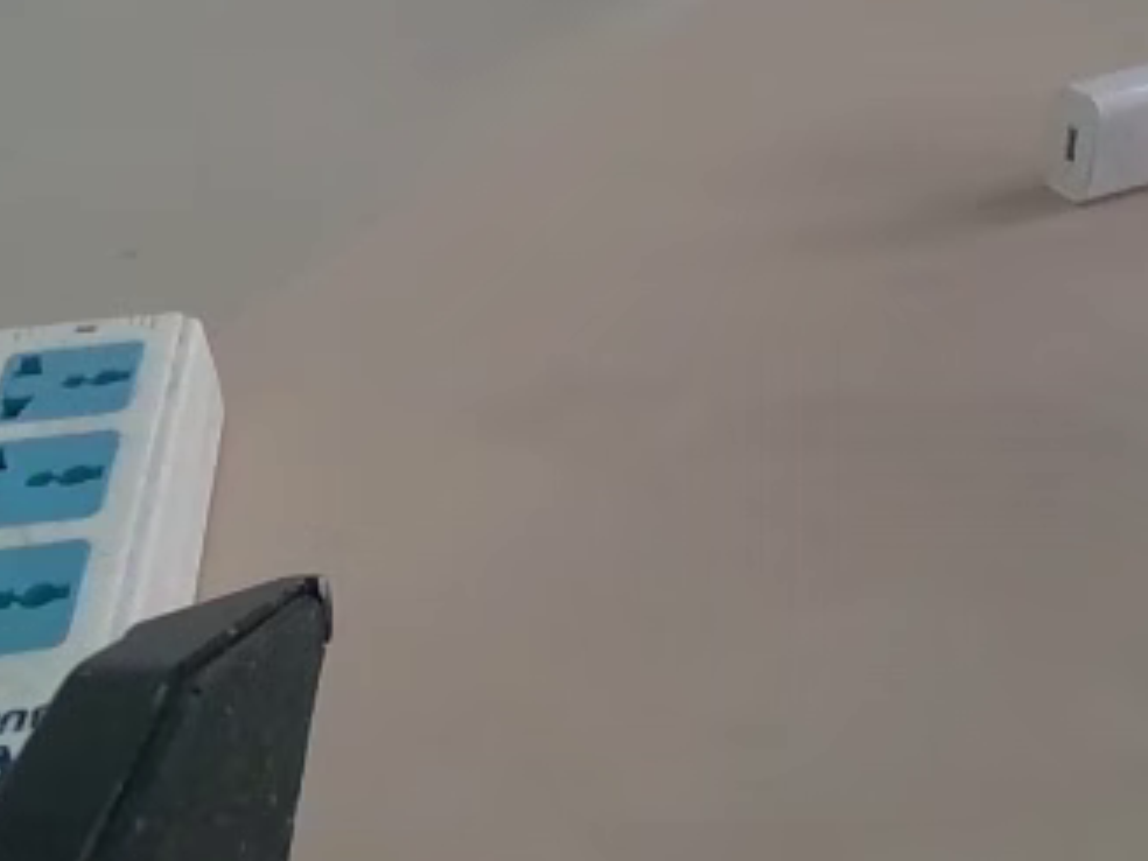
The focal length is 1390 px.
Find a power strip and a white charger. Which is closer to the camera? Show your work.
Power strip: at (47, 530), depth ~ 27.2 cm
White charger: at (1125, 127), depth ~ 45.0 cm
Depths: 27.2 < 45.0
Closer to the camera: power strip
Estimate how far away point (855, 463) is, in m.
0.345
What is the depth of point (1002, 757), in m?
0.263
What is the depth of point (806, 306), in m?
0.411
